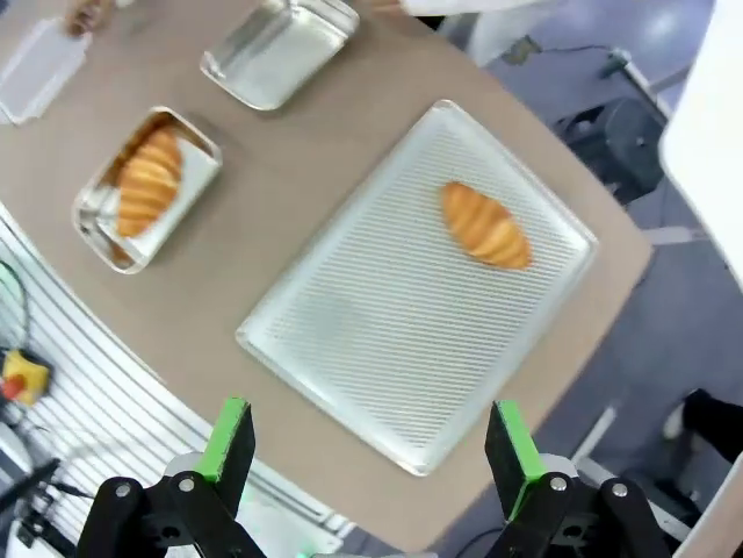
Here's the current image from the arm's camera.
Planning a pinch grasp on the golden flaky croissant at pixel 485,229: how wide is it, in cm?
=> 7.1 cm
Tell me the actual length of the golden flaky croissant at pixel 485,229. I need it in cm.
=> 14.3 cm
